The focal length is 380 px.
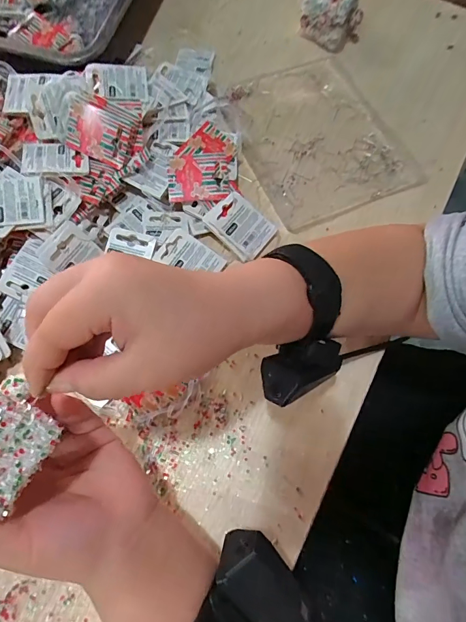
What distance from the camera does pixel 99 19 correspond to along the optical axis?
19.22 inches

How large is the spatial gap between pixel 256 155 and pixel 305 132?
0.065 metres

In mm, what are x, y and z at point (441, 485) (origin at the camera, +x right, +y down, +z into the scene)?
(160, 134, 289)

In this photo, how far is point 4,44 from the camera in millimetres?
410

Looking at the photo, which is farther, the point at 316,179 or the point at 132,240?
the point at 316,179

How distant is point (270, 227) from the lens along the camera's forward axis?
384 millimetres

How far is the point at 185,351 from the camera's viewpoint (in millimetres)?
182

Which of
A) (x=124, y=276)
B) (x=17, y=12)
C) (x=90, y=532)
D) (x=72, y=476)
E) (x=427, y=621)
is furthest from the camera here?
(x=17, y=12)

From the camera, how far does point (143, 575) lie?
20.4cm

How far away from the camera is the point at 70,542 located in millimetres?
196

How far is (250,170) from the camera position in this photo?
0.419 meters

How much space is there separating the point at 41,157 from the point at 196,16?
32.6 centimetres

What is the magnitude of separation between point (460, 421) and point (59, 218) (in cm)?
37.2

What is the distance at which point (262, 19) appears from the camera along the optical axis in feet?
1.553

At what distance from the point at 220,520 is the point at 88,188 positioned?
0.319m

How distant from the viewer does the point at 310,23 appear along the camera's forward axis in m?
0.469

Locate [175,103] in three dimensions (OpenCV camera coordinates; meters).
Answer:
(-0.061, -0.220, 0.407)

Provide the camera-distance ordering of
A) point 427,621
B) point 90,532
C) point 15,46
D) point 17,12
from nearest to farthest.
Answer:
point 90,532 → point 427,621 → point 15,46 → point 17,12

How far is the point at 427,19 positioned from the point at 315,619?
0.727 m

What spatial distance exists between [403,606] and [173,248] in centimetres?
34.7

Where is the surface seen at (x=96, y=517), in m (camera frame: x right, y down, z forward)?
(-0.078, 0.117, 0.210)

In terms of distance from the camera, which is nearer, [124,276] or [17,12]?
[124,276]

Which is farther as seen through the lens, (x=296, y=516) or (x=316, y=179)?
(x=316, y=179)
